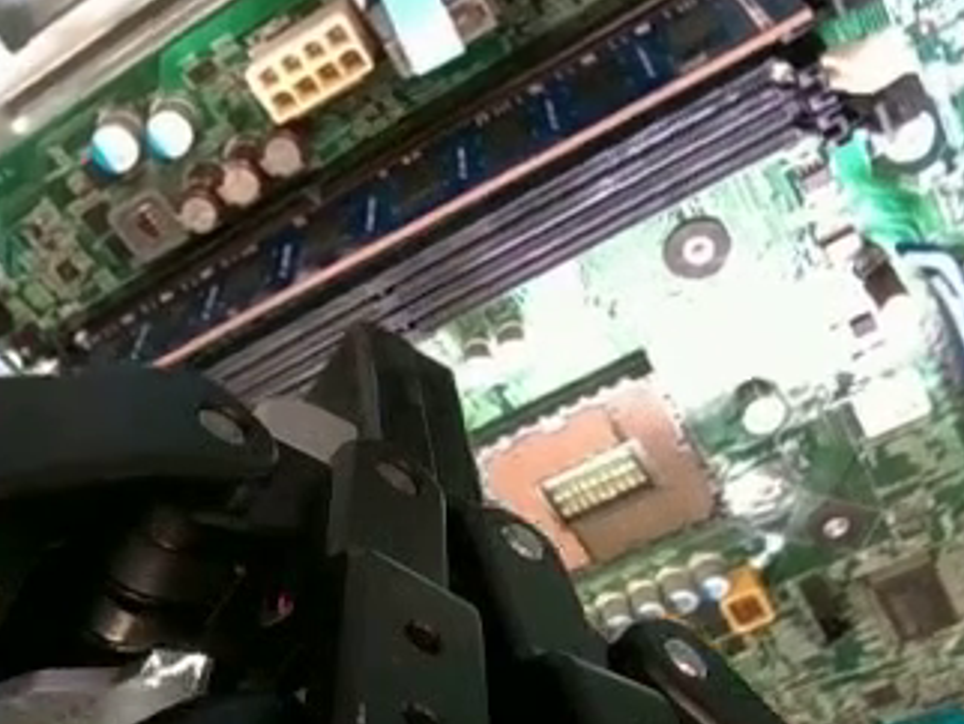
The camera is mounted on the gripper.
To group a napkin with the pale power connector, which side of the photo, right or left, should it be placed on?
Left
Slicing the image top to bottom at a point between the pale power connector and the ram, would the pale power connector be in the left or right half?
Left
